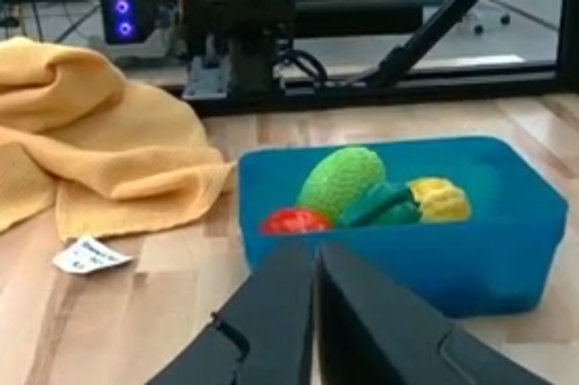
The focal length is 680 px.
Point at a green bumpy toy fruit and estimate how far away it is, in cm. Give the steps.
Position in the image: (348, 171)
Edges: (307, 207), (373, 153)
Apparent size = √((373 − 307)² + (207 − 153)²) = 85 px
Physical size ≈ 5.9 cm
Depth = focal length × physical size / apparent size = 680 × 5.9 / 85 = 47.2 cm
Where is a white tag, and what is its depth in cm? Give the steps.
Position in the image: (88, 257)
Edges: (57, 255), (128, 255)
Apparent size = 128 − 57 = 71 px
Physical size ≈ 5.5 cm
Depth = focal length × physical size / apparent size = 680 × 5.5 / 71 = 52.7 cm
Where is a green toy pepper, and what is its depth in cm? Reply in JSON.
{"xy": [384, 204], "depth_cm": 43.4}
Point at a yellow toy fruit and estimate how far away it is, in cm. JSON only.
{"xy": [444, 204], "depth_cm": 46.1}
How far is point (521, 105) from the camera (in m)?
0.75
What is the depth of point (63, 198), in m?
0.59
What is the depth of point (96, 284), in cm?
47.4
